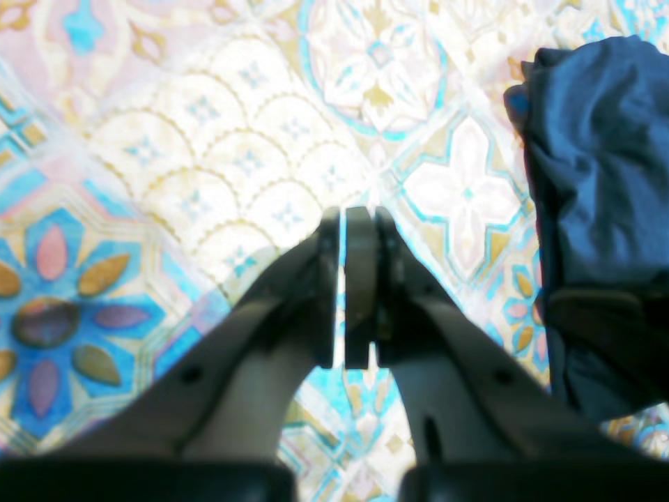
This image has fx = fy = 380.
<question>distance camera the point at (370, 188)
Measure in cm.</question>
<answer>18.7 cm</answer>
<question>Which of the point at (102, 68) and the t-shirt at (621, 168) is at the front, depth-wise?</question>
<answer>the point at (102, 68)</answer>
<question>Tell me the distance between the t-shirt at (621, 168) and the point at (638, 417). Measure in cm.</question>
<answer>18.9 cm</answer>
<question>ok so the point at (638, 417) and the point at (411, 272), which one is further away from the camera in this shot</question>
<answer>the point at (638, 417)</answer>
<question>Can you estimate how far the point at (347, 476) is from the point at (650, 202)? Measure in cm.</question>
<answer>24.8 cm</answer>
